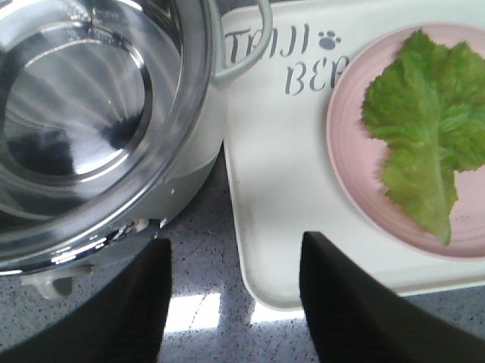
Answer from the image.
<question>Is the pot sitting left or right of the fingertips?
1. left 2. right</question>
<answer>1</answer>
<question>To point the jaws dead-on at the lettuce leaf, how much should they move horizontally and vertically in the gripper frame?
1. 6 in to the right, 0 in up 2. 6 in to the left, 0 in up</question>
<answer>1</answer>
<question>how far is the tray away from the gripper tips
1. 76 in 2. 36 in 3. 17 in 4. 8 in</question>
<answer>4</answer>
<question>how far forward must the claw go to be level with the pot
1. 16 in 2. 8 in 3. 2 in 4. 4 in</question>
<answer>2</answer>
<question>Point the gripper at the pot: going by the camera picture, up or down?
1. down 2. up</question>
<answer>2</answer>
